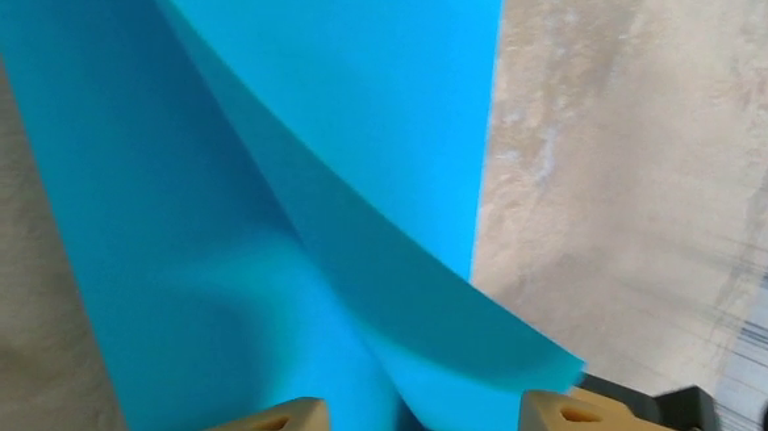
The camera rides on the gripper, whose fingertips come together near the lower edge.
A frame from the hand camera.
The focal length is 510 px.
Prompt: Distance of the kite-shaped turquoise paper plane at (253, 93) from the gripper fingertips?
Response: Around 6.3 centimeters to the kite-shaped turquoise paper plane at (253, 93).

